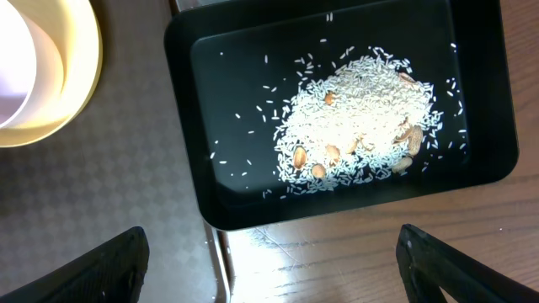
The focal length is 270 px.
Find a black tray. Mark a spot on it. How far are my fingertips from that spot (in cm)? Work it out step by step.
Where the fingertips would meet: at (266, 250), depth ≈ 9.5 cm
Black tray: at (248, 29), depth ≈ 25.7 cm
Ahead = object depth − fingertip depth = 25.7 − 9.5 = 16.2 cm
Right of the fingertips ≈ -1.8 cm
Down from the fingertips ≈ -14.8 cm
Straight-line distance = √(ahead² + right² + down²) = √(16.2² + (-1.8)² + (-14.8)²) = 22.0 cm
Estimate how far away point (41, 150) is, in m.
0.27
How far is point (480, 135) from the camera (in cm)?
25.2
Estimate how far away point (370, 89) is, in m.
0.26
